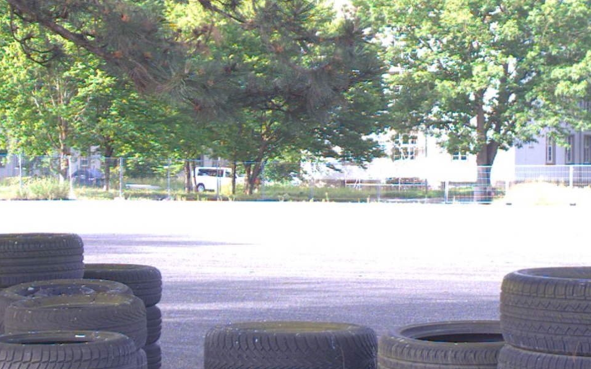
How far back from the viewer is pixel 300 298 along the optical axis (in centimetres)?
2290

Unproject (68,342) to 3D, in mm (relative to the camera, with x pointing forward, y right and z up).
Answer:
(8455, -906, -627)

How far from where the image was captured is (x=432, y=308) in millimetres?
21378

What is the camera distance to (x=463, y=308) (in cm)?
2163

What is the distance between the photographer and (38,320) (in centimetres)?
861

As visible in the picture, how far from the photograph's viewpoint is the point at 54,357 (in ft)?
27.6

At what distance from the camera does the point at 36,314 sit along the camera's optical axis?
8.87 meters

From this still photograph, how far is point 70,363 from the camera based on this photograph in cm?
785

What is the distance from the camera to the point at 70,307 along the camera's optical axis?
9028 millimetres

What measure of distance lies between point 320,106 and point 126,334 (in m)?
2.35

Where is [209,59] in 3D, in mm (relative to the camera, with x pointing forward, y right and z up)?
(9673, -393, 566)

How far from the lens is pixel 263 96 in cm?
1063

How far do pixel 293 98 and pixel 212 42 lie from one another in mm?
848

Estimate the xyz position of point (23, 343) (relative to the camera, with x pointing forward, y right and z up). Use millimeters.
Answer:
(8589, -1104, -640)
